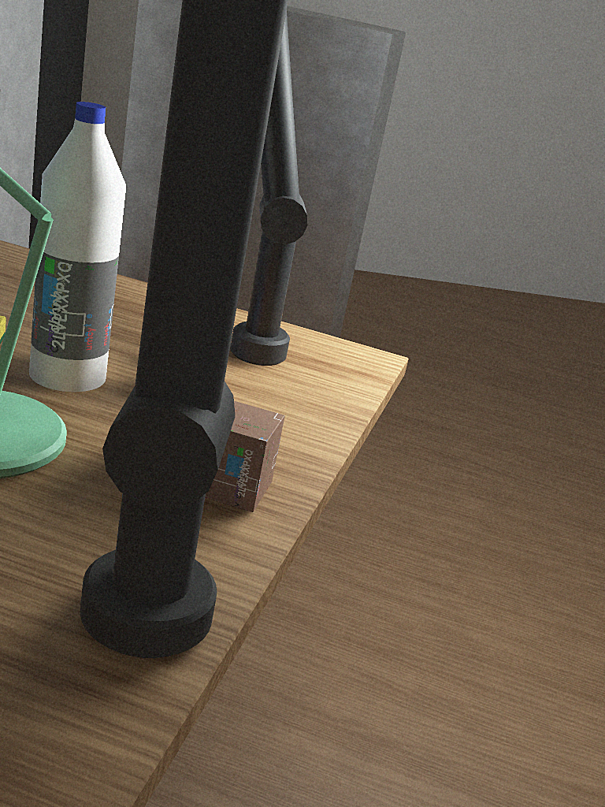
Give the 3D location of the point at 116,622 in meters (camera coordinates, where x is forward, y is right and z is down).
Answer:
(0.690, -0.136, 0.160)

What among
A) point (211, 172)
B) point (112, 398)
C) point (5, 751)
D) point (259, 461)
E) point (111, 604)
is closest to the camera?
point (211, 172)

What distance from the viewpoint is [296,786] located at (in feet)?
4.574

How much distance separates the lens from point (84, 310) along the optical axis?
3.387 feet

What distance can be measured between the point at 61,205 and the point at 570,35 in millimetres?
3078

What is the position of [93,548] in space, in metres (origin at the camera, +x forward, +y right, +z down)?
(0.815, -0.181, 0.126)

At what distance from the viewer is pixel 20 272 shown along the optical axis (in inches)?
54.50

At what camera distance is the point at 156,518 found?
2.211 ft

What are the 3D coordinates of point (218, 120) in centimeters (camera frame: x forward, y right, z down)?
(55.6, -4.9, -16.7)

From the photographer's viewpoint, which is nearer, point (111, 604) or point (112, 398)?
point (111, 604)

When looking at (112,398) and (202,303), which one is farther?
(112,398)

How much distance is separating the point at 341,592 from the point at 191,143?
4.567 feet

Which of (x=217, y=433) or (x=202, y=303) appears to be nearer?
(x=202, y=303)

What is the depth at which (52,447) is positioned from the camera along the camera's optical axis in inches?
36.31

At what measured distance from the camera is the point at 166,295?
1.989ft

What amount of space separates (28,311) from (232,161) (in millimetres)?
761

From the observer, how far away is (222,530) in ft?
2.876

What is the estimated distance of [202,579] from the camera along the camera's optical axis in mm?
747

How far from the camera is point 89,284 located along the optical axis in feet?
3.350

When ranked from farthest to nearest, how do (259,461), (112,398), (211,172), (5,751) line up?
(112,398) → (259,461) → (5,751) → (211,172)

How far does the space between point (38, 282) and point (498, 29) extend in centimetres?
293.2

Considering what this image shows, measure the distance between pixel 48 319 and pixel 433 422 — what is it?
173.5 centimetres

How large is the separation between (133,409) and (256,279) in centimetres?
61.0
